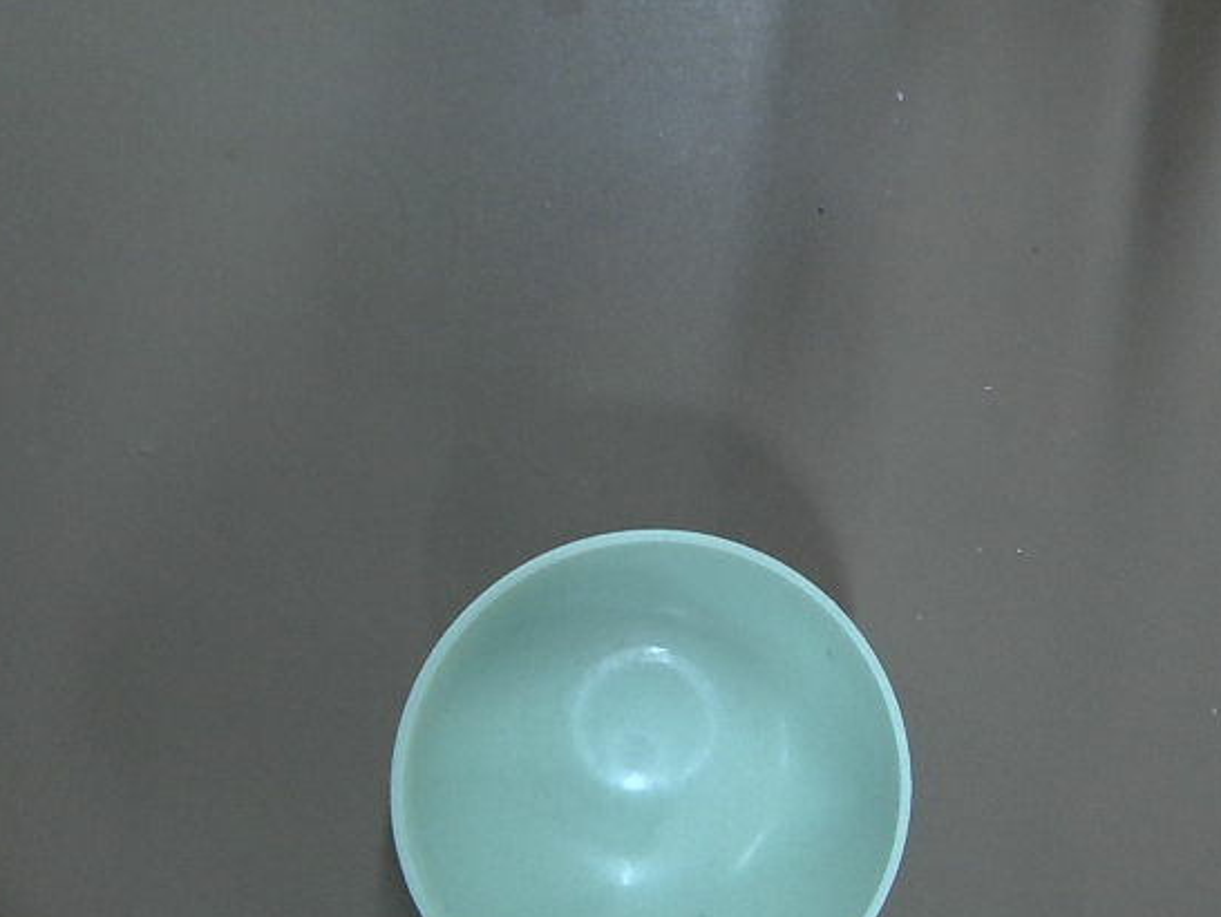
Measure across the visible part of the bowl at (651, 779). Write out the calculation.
Real size ~ 13.4 cm
Edge pixels: (392, 771), (909, 771)
Size in the image = 909 - 392 = 517 px
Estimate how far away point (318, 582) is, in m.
0.32
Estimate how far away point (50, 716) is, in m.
0.32
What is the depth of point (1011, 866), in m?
0.33
